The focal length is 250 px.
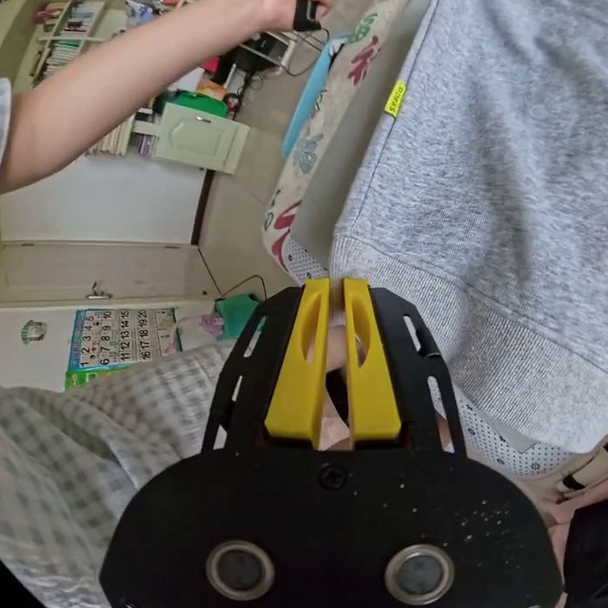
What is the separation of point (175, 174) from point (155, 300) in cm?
114.4

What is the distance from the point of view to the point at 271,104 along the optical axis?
1.319 metres

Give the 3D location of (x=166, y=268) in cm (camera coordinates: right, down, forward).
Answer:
(-113.6, -27.0, 187.7)

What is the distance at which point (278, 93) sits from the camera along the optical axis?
1.256 meters

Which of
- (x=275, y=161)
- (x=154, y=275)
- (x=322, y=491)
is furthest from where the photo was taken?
(x=154, y=275)

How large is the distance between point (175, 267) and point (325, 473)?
2.200 meters

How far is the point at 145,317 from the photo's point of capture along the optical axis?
1409mm

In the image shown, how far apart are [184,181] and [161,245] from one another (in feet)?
2.053

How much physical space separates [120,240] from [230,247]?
1148 millimetres

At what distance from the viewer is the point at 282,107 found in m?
1.216

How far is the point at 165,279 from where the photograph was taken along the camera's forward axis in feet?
5.800

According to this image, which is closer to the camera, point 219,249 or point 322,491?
point 322,491

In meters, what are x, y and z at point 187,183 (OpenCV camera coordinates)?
(-1.086, -1.062, 1.976)

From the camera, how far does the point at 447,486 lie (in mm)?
40

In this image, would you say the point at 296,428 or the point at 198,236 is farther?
the point at 198,236

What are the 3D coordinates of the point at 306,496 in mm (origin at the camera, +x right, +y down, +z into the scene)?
(-1, 41, 44)

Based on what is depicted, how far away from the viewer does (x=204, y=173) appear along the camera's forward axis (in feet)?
6.604

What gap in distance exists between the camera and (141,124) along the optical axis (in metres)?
1.179

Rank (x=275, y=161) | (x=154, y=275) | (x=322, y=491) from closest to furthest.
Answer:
(x=322, y=491)
(x=275, y=161)
(x=154, y=275)

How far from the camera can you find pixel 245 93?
5.400 ft

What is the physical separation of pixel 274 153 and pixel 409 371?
59.16 inches

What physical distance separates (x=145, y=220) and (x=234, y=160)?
1006 millimetres

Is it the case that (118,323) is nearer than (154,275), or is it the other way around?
(118,323)
